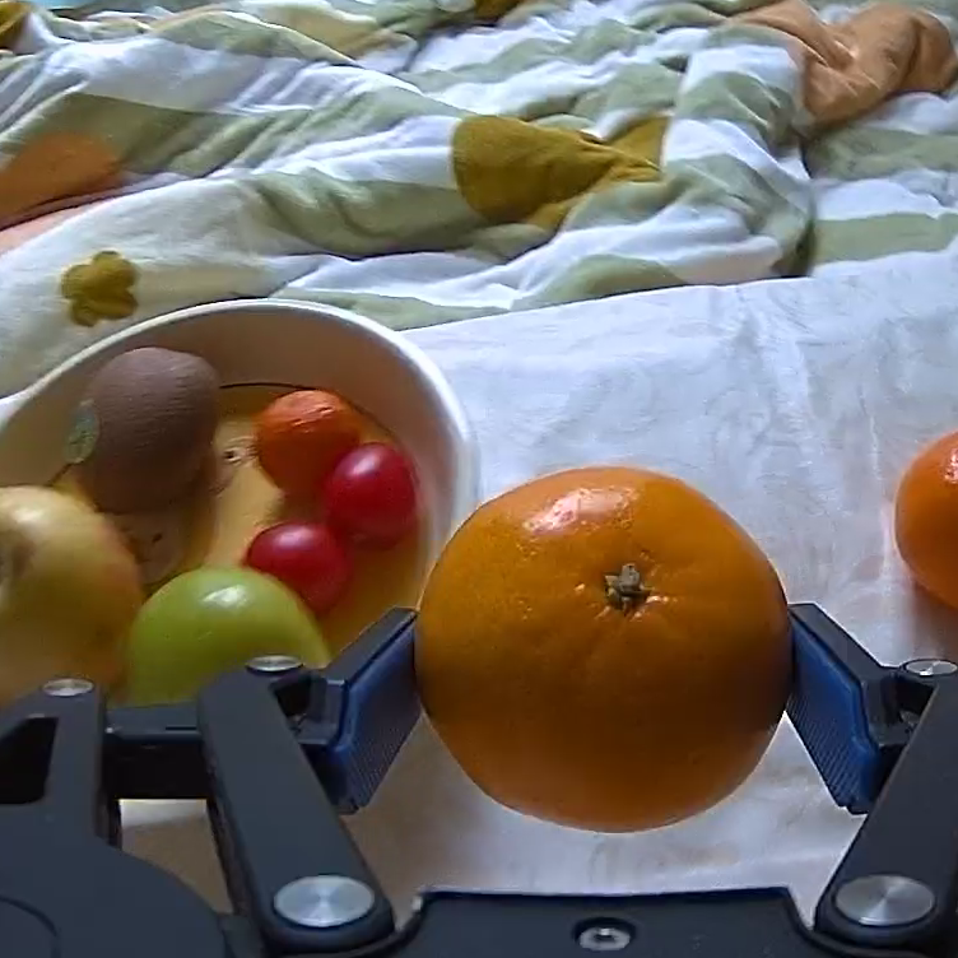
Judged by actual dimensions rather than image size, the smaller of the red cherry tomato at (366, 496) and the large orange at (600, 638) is the red cherry tomato.
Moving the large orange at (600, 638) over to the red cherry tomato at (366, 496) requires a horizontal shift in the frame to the left.
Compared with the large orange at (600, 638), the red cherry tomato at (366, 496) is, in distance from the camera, farther.
